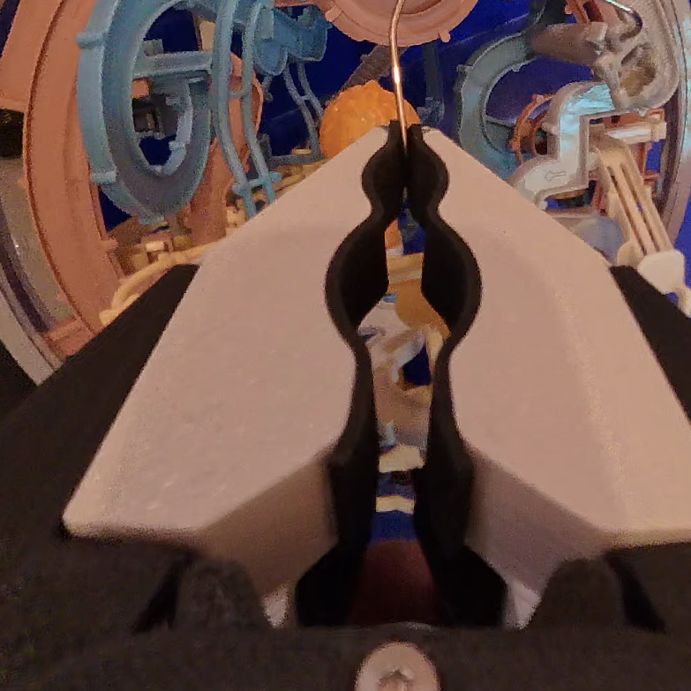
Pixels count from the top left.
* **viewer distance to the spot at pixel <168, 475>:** 7.3 centimeters
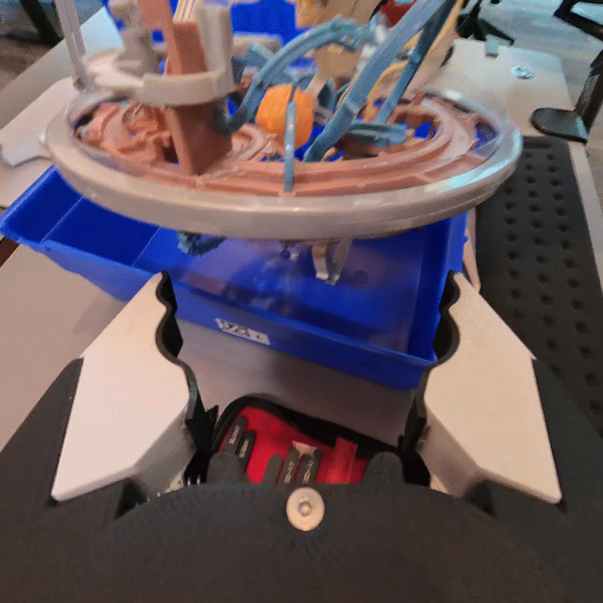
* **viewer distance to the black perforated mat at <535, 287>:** 26.5 centimeters
